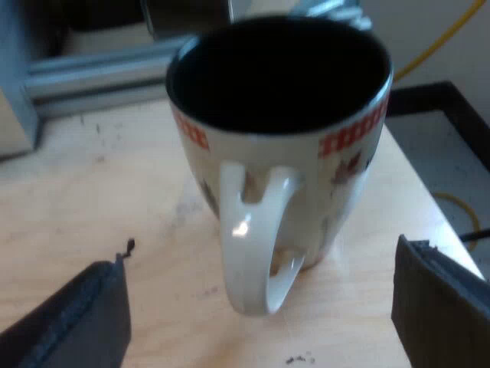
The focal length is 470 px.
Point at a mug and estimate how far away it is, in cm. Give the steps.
Position in the image: (279, 97)
Edges: (261, 17), (329, 245)
Apparent size = √((329 − 261)² + (245 − 17)²) = 238 px
True size ≈ 10.5 cm
Distance from the camera = focal length × true size / apparent size = 470 × 10.5 / 238 = 20.7 cm
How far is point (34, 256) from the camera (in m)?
0.253
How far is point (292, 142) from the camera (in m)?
0.145
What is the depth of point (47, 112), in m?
0.330
